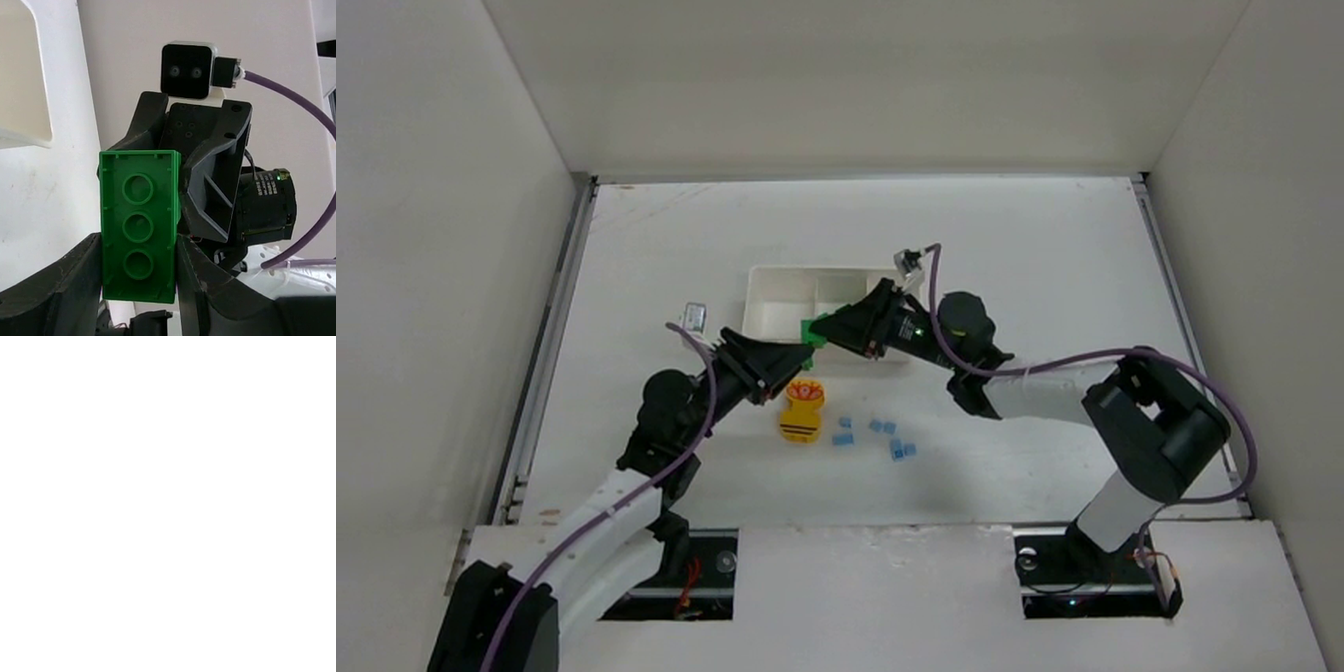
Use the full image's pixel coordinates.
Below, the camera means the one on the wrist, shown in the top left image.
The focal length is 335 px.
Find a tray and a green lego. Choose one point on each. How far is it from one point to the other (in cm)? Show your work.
Tray: at (3, 72), depth ≈ 32.7 cm
Green lego: at (140, 227), depth ≈ 14.1 cm
Gap in the image plane ≈ 20.2 cm
Depth gap = 32.7 − 14.1 = 18.6 cm
Straight-line distance = √(gap in the image plane² + depth gap²) = √(20.2² + 18.6²) = 27.5 cm
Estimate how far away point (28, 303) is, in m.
0.074
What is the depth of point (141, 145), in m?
0.207
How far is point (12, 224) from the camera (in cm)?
39.8
